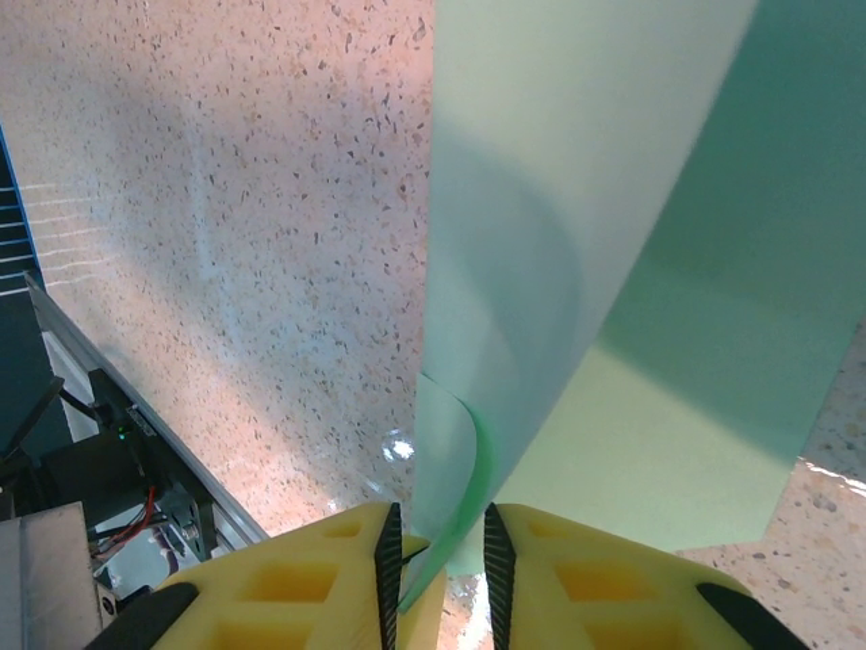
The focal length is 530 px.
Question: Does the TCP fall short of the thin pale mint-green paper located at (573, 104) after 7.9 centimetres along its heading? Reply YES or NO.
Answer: NO

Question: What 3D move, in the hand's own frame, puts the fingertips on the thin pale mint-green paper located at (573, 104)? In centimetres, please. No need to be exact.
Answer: Right: 3 centimetres, up: 7 centimetres and forward: 5 centimetres

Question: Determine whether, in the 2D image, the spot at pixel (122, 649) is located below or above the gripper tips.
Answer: Below

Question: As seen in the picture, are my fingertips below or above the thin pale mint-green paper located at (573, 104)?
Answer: Below

